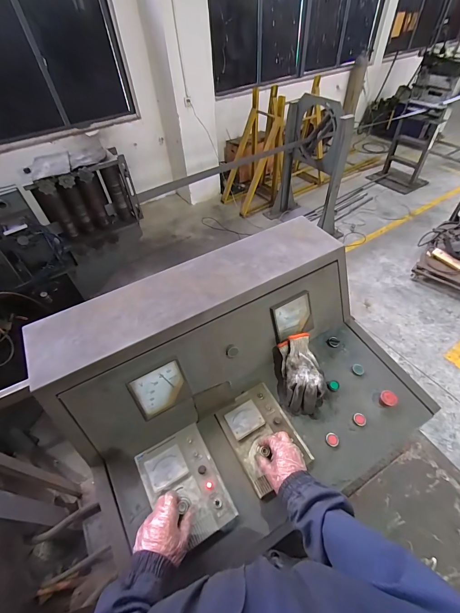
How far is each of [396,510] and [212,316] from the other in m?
1.27

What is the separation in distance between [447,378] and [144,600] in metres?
2.68

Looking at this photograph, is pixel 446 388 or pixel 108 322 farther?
pixel 446 388

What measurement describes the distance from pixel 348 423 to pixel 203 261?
0.55m

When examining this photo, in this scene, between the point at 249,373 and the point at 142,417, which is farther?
the point at 249,373

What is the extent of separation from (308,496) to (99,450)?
0.43 meters

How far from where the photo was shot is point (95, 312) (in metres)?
0.59

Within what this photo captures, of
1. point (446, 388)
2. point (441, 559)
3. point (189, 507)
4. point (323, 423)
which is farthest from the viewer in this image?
point (446, 388)

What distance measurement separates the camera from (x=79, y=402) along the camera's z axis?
0.54 meters

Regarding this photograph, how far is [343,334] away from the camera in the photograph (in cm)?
84.8

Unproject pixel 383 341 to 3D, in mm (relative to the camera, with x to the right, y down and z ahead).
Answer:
(1431, 324, 2617)

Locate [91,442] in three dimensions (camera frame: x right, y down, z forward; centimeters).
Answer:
(-29.0, 28.4, 58.5)

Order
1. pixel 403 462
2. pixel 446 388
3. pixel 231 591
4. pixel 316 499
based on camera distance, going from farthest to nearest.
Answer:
pixel 446 388 → pixel 403 462 → pixel 316 499 → pixel 231 591

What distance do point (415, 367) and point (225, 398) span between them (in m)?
2.34

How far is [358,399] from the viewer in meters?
0.74

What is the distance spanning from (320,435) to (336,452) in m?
0.05

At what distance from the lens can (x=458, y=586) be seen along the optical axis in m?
1.02

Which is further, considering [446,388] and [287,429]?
[446,388]

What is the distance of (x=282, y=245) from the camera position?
77.2 cm

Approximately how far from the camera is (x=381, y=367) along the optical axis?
2.621 ft

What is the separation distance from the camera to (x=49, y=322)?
58.2 cm

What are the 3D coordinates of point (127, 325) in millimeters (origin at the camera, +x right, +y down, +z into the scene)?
(-211, 39, 574)

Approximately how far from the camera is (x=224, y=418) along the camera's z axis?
67.3 cm
